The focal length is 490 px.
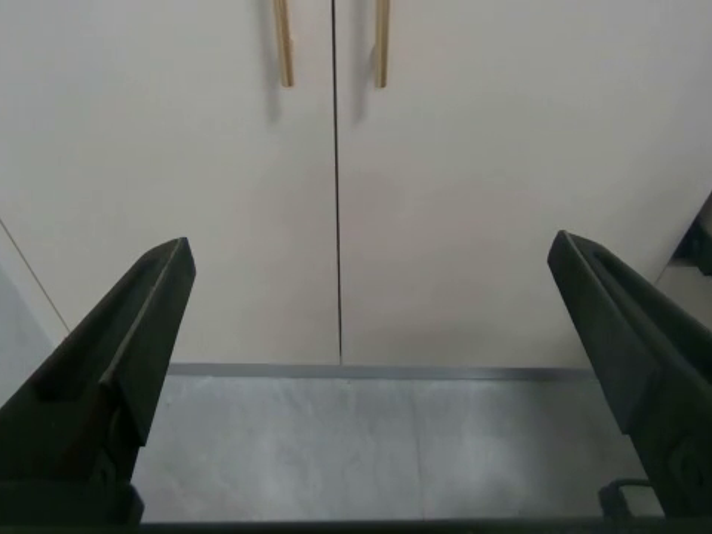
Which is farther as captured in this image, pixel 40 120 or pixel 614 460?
pixel 614 460

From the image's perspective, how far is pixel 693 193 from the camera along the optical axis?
0.517m

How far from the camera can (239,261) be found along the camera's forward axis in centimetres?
58.0

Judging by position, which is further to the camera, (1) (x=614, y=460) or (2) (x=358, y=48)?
(1) (x=614, y=460)

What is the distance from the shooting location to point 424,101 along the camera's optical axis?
0.443 m

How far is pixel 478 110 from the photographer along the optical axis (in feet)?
1.475

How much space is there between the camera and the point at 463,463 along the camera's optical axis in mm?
733

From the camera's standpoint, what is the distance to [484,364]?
72.7 centimetres

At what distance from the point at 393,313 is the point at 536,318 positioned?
7.56 inches

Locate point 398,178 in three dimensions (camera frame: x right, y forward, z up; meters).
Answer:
(0.042, 0.501, 0.092)

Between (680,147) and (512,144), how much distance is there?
0.545ft

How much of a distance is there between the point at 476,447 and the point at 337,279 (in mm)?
373

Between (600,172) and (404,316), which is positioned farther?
(404,316)

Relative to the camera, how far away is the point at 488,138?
0.470 m

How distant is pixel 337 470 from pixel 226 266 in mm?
363

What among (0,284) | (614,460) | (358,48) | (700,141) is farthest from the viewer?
(614,460)

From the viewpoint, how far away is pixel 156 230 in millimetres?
544

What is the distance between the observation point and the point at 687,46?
41.2cm

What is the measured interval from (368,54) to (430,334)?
39.6cm

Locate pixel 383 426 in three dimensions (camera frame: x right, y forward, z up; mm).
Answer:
(42, 773, -257)

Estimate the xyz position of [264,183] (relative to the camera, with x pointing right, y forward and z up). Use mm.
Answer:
(-97, 501, 88)

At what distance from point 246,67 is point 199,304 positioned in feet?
1.093

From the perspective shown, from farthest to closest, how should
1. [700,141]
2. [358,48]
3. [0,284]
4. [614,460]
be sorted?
[614,460], [0,284], [700,141], [358,48]
